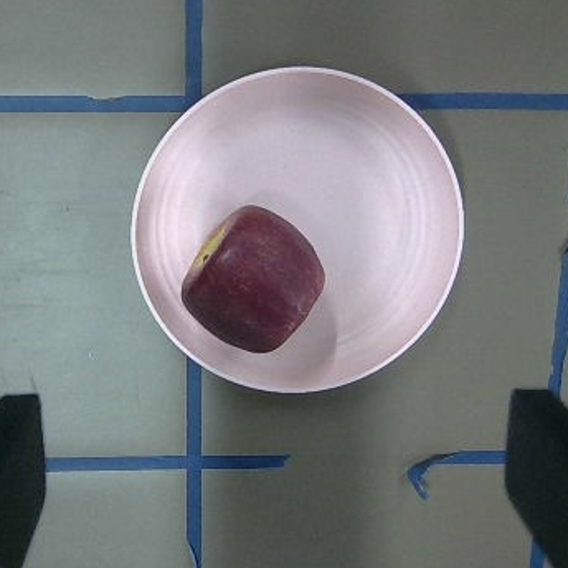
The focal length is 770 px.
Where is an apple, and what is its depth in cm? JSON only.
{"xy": [255, 281], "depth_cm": 40.7}
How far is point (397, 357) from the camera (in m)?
0.50
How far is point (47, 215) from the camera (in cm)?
47.7
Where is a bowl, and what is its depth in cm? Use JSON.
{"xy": [316, 146], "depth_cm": 46.8}
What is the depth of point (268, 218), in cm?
43.3
